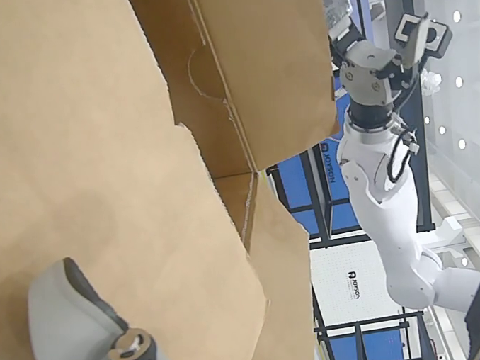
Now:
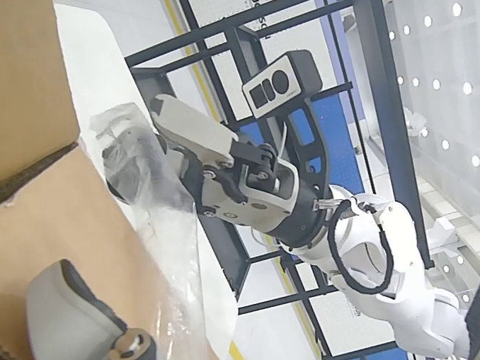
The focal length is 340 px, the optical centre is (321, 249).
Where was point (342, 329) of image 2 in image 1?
[340, 312]
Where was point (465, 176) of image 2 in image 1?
[478, 178]
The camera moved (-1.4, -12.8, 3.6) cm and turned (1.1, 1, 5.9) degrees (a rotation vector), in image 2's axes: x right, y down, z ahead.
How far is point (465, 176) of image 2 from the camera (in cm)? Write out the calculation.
Match in image 1: (478, 178)
Lens distortion: small
Without the rotation = (478, 178) rotated by (-1.1, -1, -5.9) degrees = (463, 170)
Shift in y = 170 - 176 = -6 px, too small to triangulate
Estimated depth ~ 591.8 cm
